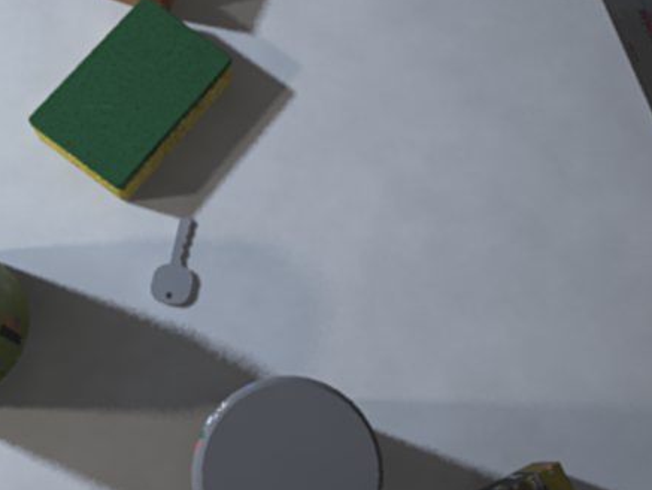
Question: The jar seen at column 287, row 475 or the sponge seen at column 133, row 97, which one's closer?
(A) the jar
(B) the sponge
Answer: (A) the jar

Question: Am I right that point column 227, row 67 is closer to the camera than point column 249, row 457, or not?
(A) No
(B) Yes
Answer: (A) No

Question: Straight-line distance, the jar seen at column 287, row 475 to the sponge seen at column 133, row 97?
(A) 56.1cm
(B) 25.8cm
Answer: (B) 25.8cm

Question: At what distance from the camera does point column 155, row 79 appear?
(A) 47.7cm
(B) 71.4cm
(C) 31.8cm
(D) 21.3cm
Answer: (A) 47.7cm

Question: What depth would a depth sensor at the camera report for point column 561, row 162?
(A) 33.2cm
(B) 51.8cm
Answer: (B) 51.8cm

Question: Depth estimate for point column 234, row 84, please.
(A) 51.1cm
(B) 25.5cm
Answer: (A) 51.1cm

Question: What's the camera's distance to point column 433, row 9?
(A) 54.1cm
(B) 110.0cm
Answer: (A) 54.1cm

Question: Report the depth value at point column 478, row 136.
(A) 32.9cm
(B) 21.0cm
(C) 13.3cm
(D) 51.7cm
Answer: (D) 51.7cm

